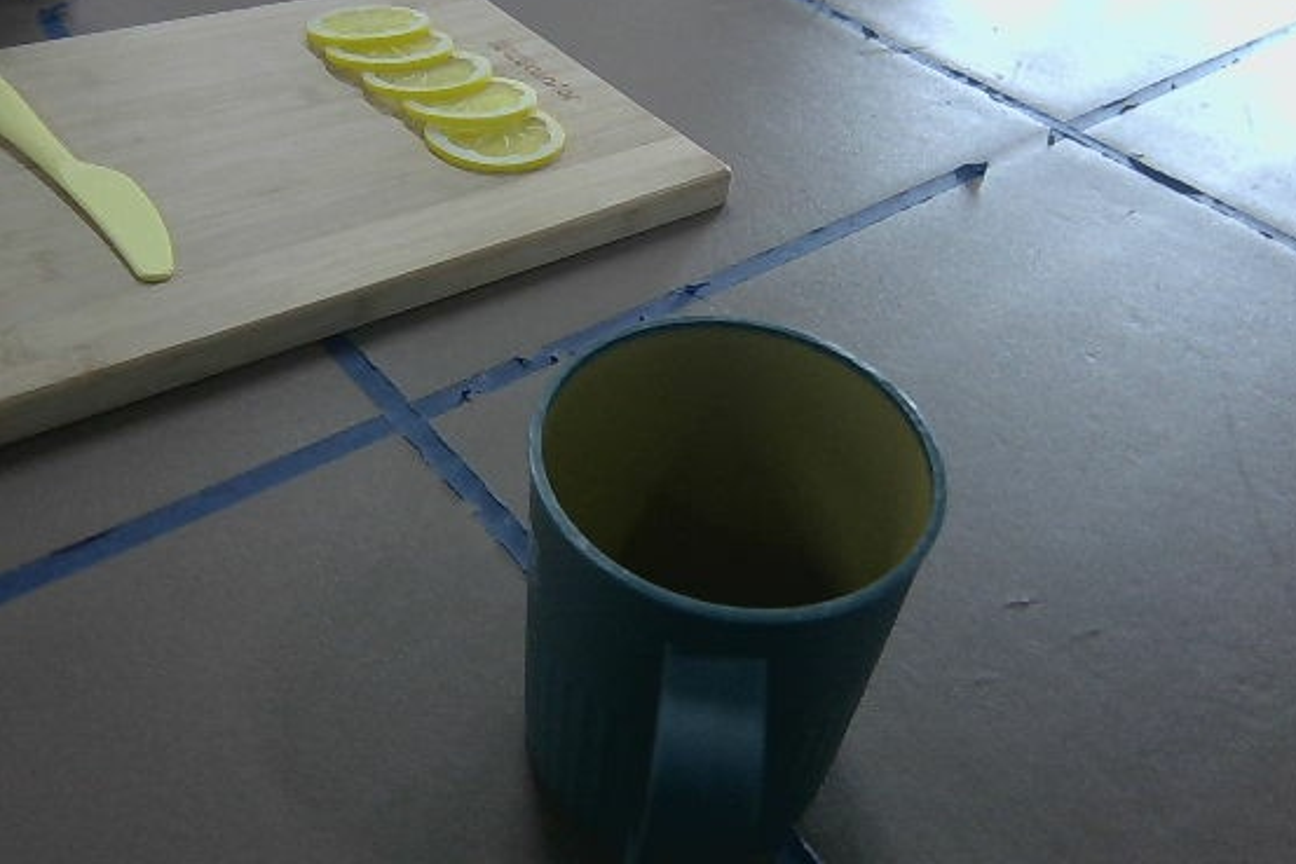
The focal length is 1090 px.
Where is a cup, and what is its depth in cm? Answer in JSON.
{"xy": [737, 483], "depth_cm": 26.4}
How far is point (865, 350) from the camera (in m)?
0.400
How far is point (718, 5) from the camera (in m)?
0.658
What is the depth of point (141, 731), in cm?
25.3
